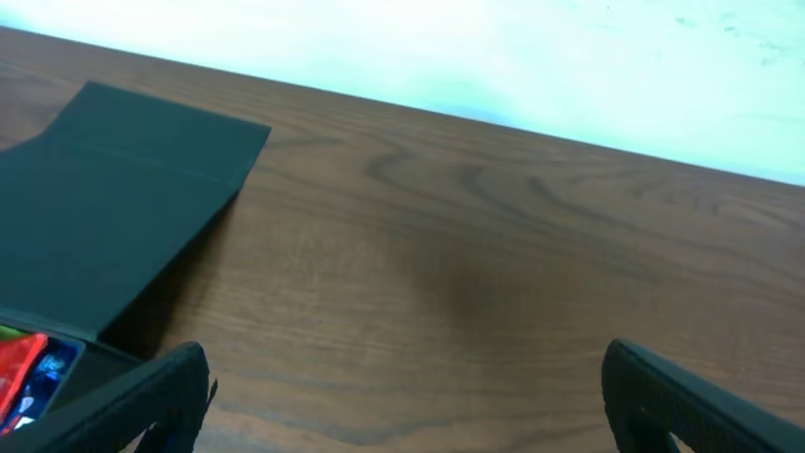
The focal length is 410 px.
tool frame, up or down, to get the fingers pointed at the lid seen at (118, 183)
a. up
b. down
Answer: b. down
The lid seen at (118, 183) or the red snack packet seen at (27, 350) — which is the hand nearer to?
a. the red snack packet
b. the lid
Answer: a. the red snack packet
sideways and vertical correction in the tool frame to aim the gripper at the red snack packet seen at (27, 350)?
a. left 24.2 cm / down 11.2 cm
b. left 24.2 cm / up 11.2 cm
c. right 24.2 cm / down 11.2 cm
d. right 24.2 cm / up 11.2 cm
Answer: a. left 24.2 cm / down 11.2 cm
